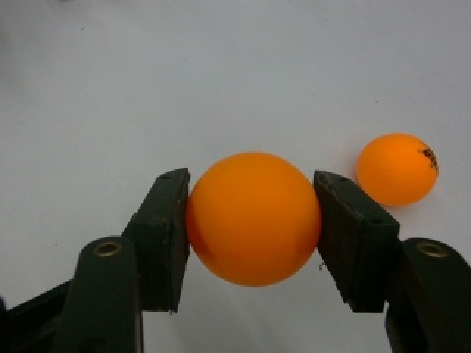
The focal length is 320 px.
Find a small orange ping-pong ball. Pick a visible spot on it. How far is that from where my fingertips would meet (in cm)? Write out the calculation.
Where the fingertips would meet: pixel (250, 194), depth ≈ 11.2 cm
Small orange ping-pong ball: pixel (252, 209), depth ≈ 7.8 cm
Forward = object depth - fingertip depth = 7.8 - 11.2 = -3.4 cm
Right of the fingertips ≈ -0.2 cm
Down from the fingertips ≈ 0.2 cm
Straight-line distance = √(forward² + right² + down²) = √((-3.4)² + (-0.2)² + 0.2²) = 3.4 cm
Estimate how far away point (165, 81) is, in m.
0.213
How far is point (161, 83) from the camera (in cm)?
21.2
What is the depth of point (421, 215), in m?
0.183
